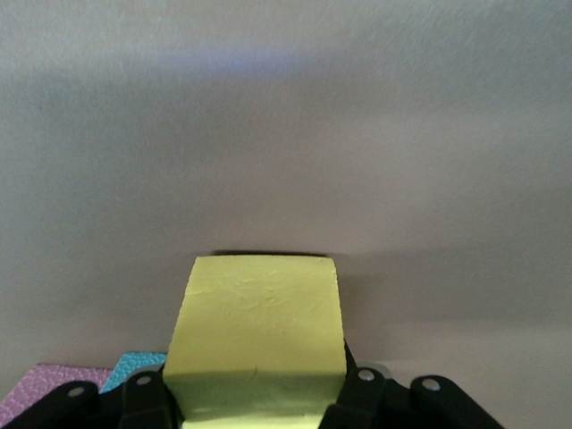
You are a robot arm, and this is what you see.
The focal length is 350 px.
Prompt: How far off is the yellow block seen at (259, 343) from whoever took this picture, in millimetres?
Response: 116 mm.

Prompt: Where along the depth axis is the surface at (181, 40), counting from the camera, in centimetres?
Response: Maybe 12.5 cm.

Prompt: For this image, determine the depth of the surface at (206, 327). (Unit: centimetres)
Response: About 12.2 cm.

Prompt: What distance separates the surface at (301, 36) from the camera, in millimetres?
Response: Roughly 122 mm.

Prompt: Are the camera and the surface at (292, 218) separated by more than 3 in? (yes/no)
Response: yes

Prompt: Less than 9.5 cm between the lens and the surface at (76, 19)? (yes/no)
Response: no

